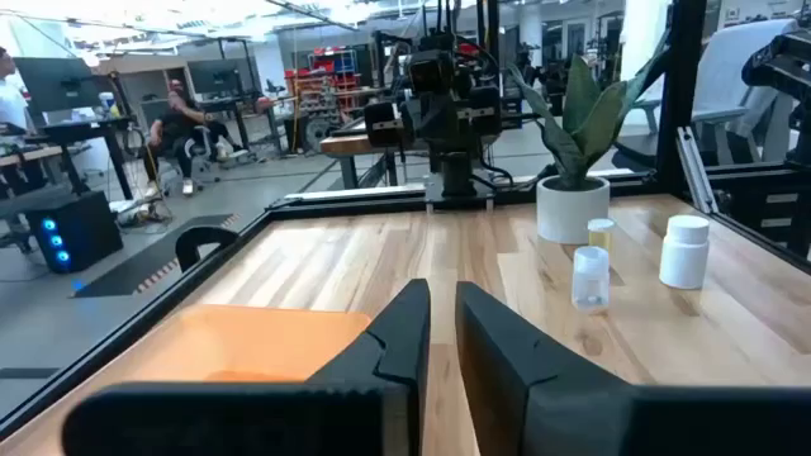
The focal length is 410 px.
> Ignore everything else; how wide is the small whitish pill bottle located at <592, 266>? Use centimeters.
Close to 3.4 cm.
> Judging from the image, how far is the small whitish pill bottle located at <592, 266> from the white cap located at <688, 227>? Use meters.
About 0.109 m apart.
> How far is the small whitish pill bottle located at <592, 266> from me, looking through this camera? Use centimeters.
Roughly 40.1 cm.
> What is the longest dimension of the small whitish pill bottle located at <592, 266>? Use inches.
That's around 2.7 in.
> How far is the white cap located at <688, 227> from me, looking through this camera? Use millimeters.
The depth is 409 mm.
